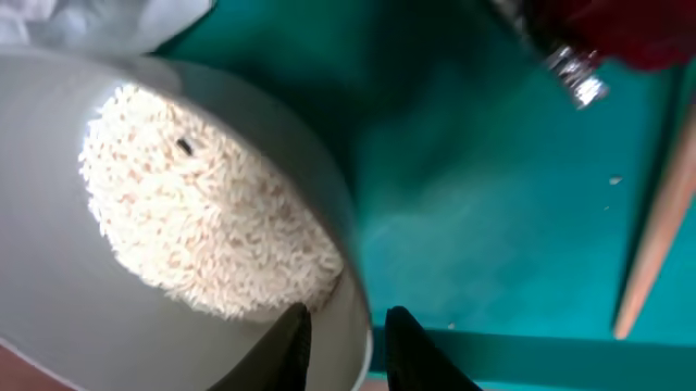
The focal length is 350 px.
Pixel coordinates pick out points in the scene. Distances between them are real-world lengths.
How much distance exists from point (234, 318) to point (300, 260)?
0.04 meters

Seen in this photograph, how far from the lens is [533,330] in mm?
133

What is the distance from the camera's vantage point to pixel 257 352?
0.218ft

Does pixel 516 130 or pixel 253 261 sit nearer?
pixel 516 130

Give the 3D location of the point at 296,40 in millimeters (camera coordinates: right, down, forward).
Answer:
(-14, -41, 93)

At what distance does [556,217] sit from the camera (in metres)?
0.11

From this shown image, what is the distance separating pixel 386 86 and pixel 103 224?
0.11 metres

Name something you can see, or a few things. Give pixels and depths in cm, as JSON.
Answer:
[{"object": "pale bowl", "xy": [65, 315], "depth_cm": 12.4}, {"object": "red wrapper", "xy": [620, 22], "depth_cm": 5.7}, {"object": "white napkin", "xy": [98, 16], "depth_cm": 8.8}]

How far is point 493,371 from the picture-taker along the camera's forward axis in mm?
133

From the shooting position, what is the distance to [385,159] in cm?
10.6

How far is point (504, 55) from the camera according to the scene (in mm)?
86

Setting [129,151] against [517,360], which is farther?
[517,360]

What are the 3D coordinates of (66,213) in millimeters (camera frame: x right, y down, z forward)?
(-99, 6, 122)

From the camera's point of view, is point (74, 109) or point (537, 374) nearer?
point (74, 109)

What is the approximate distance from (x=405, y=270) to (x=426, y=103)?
0.06 metres

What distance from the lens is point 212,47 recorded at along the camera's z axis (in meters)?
0.10

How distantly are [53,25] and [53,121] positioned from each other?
0.03m

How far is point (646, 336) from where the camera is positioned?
0.410ft
